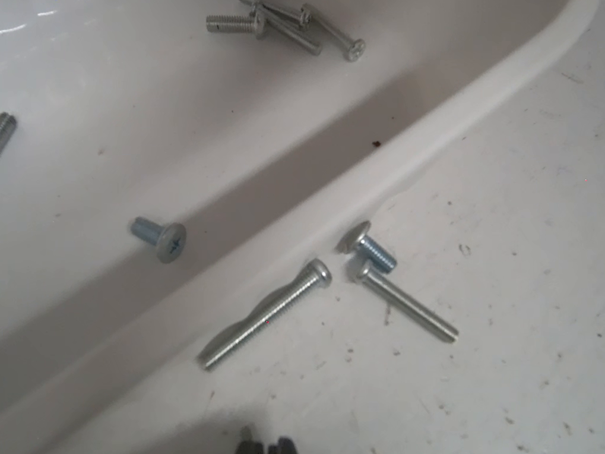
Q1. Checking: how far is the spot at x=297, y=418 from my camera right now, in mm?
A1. roughly 107 mm

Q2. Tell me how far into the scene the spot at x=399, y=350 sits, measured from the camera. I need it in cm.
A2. roughly 11.9 cm

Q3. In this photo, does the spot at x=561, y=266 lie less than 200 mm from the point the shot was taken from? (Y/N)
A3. Y

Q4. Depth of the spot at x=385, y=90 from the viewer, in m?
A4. roughly 0.157 m

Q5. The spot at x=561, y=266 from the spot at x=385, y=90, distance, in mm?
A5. roughly 82 mm

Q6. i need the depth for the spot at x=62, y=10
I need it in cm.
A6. roughly 15.6 cm

